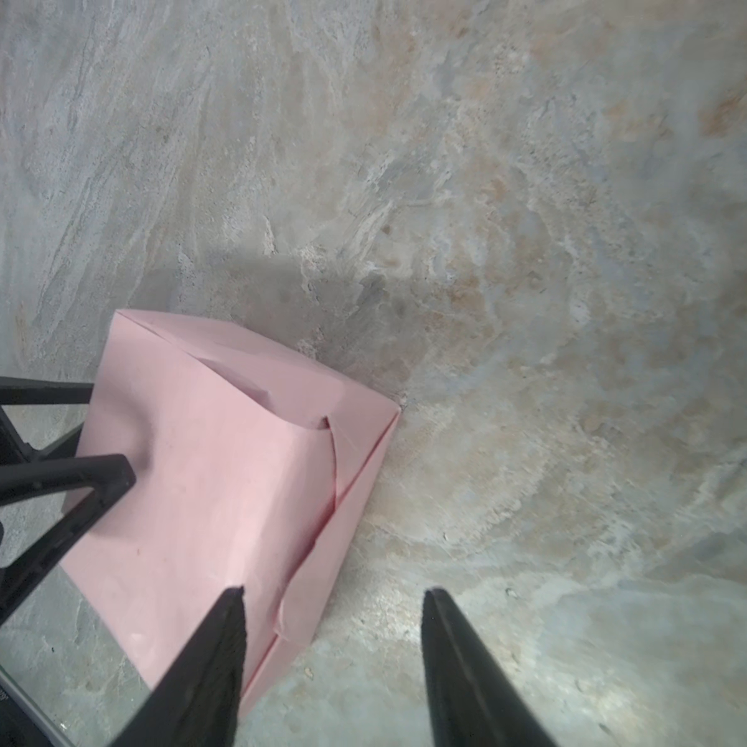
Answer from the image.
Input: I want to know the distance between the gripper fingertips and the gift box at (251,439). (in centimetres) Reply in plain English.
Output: The gift box is located 7.3 centimeters from the end effector's fingertips.
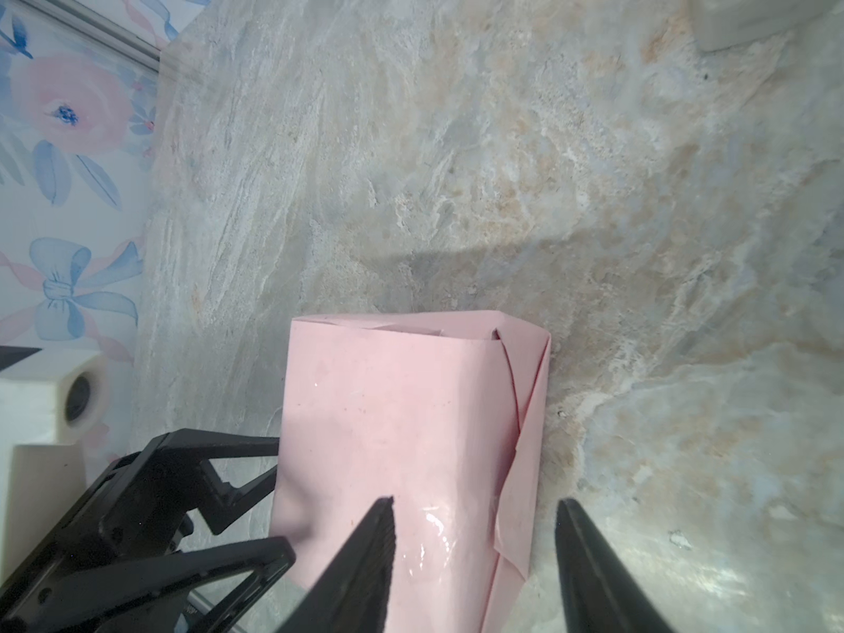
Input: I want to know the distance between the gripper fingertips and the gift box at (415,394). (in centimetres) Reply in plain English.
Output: The gift box is located 6.6 centimeters from the end effector's fingertips.
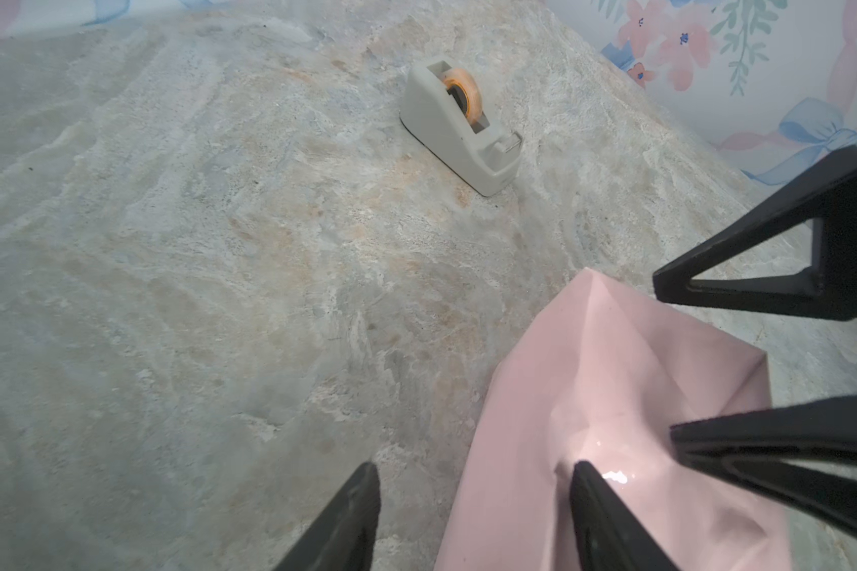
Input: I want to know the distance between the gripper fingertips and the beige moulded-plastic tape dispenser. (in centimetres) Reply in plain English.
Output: The beige moulded-plastic tape dispenser is located 26.9 centimeters from the end effector's fingertips.
